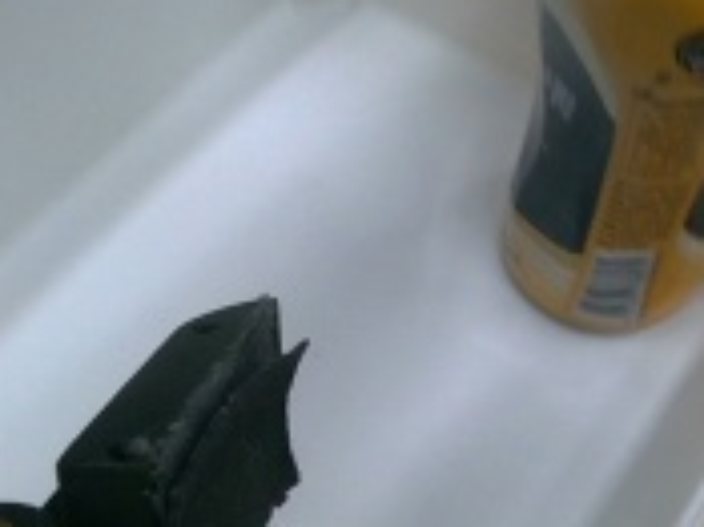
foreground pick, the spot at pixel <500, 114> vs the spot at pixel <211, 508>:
the spot at pixel <211, 508>
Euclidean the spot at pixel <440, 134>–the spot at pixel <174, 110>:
3 inches
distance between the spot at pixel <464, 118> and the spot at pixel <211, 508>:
9 inches
